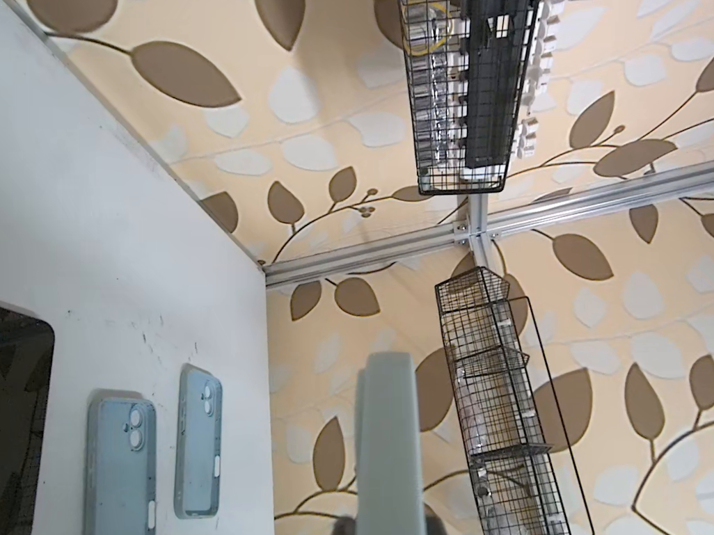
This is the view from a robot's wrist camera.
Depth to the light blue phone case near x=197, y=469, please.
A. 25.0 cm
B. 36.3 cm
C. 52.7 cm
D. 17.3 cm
C
